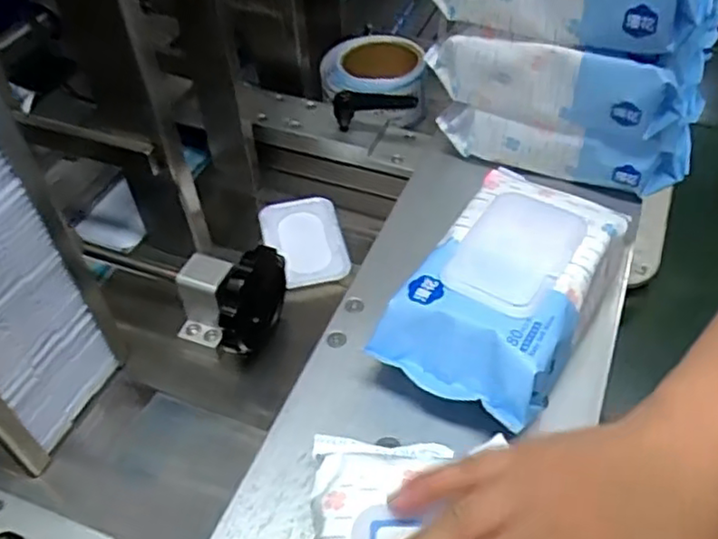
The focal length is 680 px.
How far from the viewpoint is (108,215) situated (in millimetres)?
609

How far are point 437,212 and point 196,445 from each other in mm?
283

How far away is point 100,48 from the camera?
1.428 feet

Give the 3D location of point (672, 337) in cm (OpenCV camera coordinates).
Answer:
(84.9, 18.3, 180.1)

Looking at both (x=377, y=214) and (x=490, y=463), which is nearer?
(x=490, y=463)

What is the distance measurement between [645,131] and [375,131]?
225 mm

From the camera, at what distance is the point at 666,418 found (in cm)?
29.7

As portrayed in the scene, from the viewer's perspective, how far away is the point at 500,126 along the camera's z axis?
0.51 metres

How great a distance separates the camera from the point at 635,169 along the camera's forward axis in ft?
1.60

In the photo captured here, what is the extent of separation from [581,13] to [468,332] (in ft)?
0.73

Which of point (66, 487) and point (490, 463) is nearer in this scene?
point (490, 463)

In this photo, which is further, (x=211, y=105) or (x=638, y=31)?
(x=211, y=105)

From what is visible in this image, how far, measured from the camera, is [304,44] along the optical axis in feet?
2.09

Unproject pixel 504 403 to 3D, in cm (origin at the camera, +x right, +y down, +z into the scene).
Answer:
(7.8, 7.2, 36.2)

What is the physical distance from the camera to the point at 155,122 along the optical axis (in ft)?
1.51

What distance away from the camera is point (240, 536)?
35.9 cm

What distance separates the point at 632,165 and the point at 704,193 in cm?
167.9

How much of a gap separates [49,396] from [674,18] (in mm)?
448

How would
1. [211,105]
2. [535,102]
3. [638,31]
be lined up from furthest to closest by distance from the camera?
[211,105] > [535,102] > [638,31]

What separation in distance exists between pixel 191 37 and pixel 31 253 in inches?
8.95

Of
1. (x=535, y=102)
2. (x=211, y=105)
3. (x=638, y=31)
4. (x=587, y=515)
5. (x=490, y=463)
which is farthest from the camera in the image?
(x=211, y=105)

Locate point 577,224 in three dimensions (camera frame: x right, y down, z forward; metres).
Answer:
(0.137, -0.028, 0.418)

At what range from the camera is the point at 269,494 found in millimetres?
374
